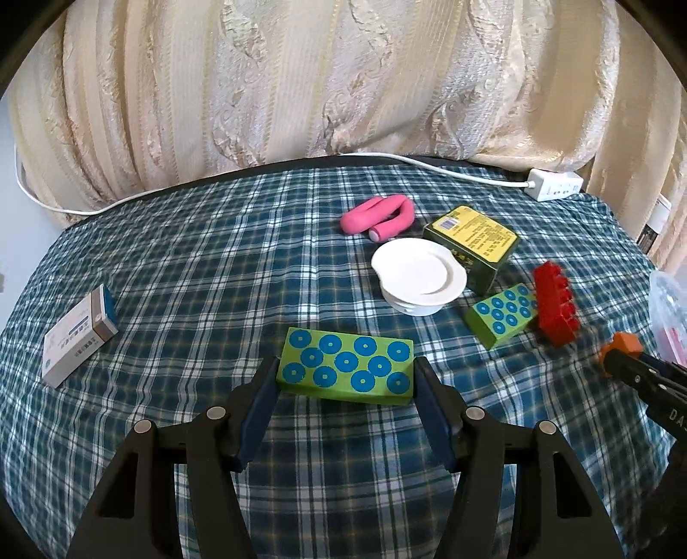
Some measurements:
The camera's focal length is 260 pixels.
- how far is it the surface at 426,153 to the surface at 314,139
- 6.8 in
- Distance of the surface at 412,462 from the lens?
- 4.3 in
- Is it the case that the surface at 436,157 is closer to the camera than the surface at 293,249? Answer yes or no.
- no
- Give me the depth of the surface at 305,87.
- 11.0 in
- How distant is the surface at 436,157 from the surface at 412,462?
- 16.0 in
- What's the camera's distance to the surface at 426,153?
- 14.1 in
